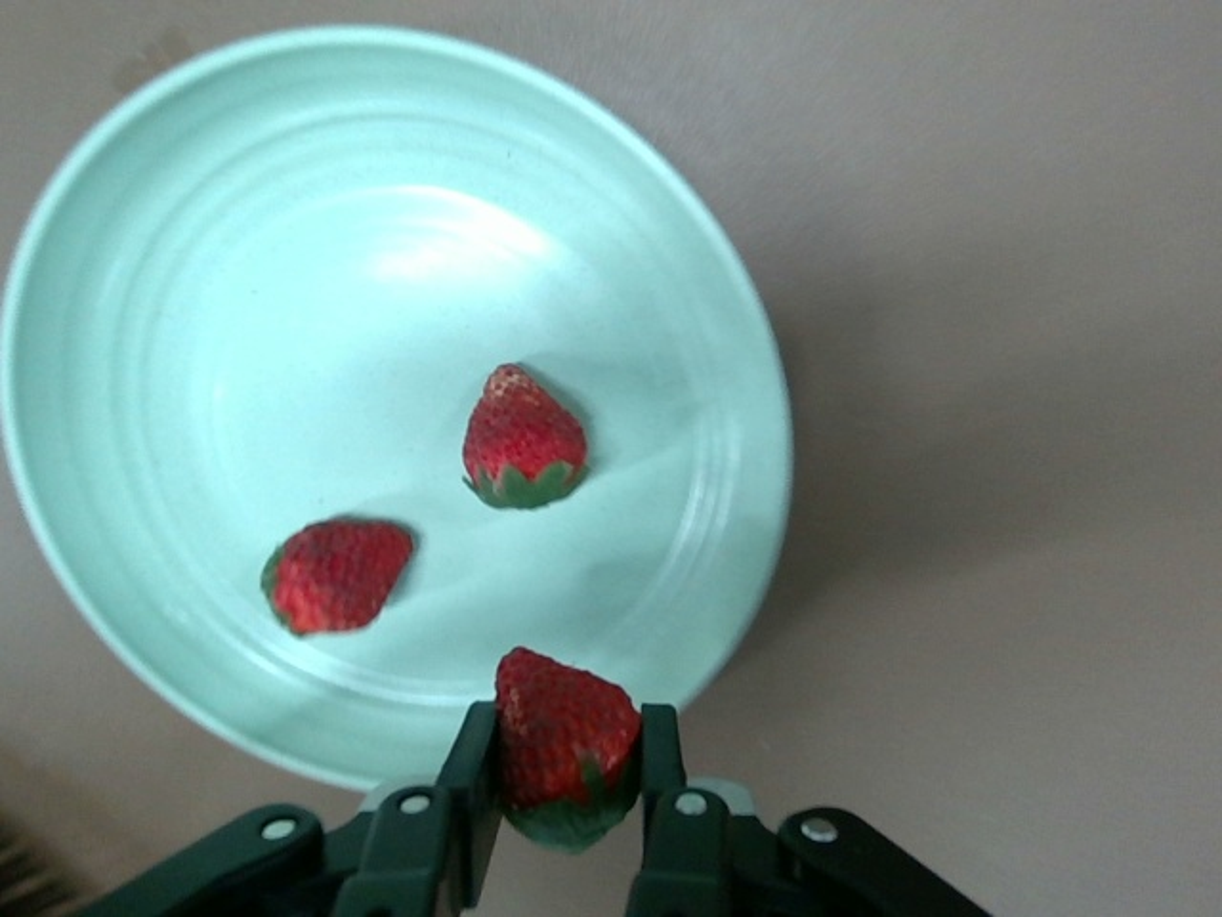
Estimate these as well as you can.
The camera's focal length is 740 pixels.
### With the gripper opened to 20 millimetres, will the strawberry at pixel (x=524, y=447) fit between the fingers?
no

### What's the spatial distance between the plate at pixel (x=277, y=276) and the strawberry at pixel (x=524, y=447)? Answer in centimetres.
roughly 8.2 centimetres

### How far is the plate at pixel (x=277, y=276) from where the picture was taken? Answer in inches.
roughly 7.5 inches

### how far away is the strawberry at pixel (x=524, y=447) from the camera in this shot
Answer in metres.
roughly 0.174 metres

